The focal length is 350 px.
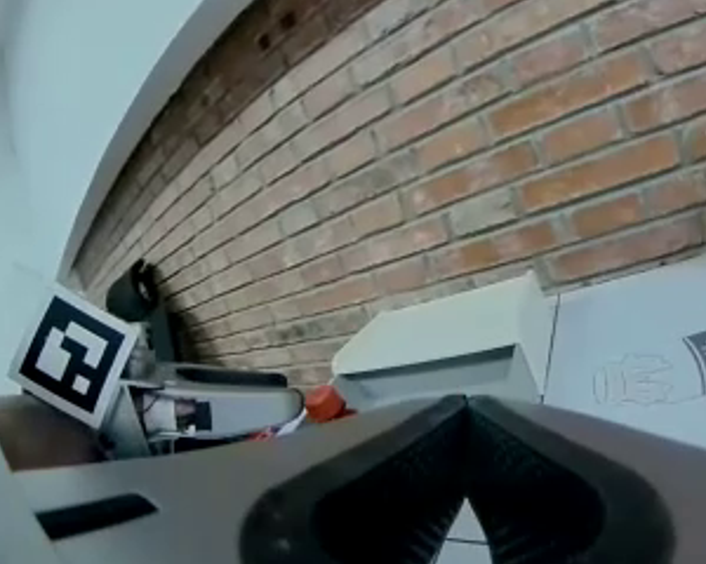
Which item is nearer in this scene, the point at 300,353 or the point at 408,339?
the point at 408,339

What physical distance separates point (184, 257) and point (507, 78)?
1032 millimetres

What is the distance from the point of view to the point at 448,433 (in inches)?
3.89

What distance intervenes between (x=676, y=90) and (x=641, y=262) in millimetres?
244

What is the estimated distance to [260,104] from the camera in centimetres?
69.6

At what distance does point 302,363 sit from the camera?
0.940m

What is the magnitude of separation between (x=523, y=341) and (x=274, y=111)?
629 millimetres

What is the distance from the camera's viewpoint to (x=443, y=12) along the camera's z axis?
0.418m

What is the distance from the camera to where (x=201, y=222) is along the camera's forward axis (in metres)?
0.979

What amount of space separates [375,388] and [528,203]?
1.088 ft

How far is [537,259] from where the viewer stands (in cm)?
48.1

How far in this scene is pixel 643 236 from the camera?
1.226ft

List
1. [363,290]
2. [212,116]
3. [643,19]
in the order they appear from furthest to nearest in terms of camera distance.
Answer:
[212,116] → [363,290] → [643,19]

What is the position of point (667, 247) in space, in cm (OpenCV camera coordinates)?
(41.9, -3.4, 35.8)

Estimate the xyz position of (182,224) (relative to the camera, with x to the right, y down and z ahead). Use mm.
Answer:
(-504, -155, 1052)

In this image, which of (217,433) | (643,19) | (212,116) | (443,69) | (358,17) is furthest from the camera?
(212,116)

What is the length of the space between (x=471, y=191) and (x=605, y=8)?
12.74 inches

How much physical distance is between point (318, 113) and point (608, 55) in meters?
0.487

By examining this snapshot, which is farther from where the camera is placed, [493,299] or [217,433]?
[493,299]

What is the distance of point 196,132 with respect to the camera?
33.82 inches

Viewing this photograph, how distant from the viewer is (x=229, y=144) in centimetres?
79.6

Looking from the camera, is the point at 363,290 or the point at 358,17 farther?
the point at 363,290

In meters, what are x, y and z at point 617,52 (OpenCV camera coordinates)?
(0.317, -0.288, 0.303)
